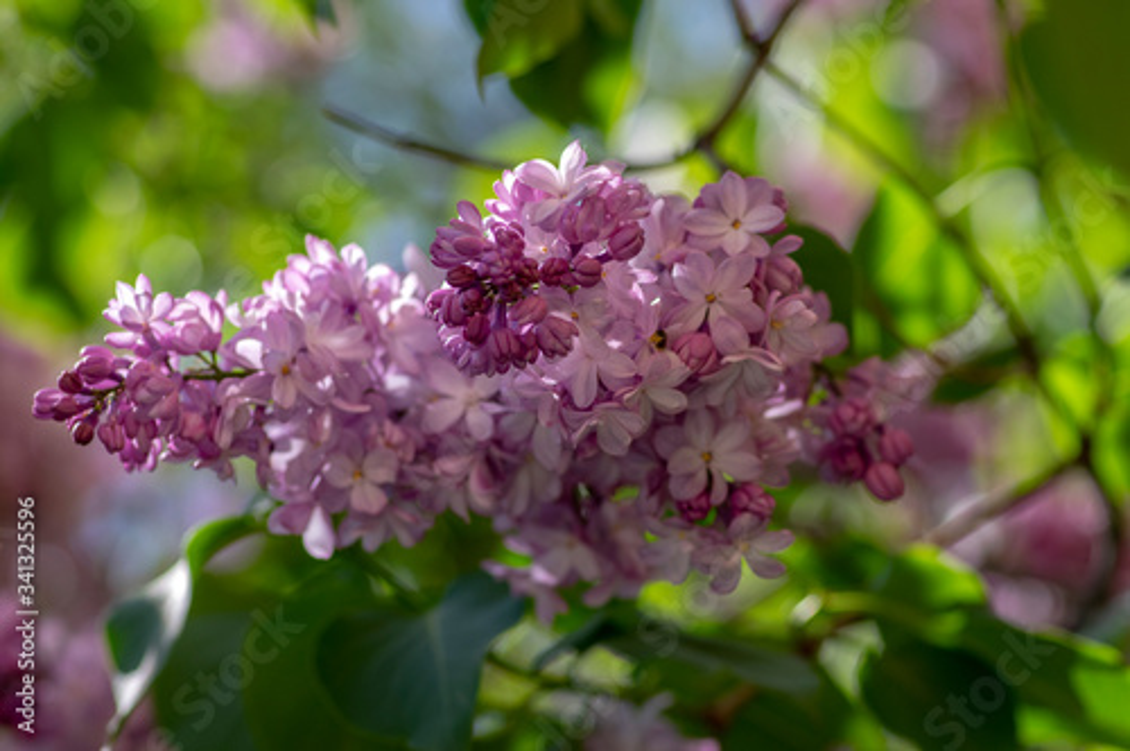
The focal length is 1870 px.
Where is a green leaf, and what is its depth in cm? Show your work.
Position in the image: (161, 614)
Edge pixels: (114, 724), (222, 519)
Span in the image = sqrt((222 - 114)^2 + (724 - 519)^2) = 232 px
True span: about 4.8 cm
Distance from the camera = focal length * true span / span in the image = 1870 * 4.8 / 232 = 38.7 cm
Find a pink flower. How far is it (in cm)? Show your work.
Position in the image: (735, 216)
Edge pixels: (688, 231), (778, 206)
Span in the image = sqrt((778 - 688)^2 + (231 - 206)^2) = 93 px
True span: about 1.6 cm
Distance from the camera = focal length * true span / span in the image = 1870 * 1.6 / 93 = 32.2 cm
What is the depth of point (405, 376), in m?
0.343
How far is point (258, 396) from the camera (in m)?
0.332
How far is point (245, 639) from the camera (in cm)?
39.4
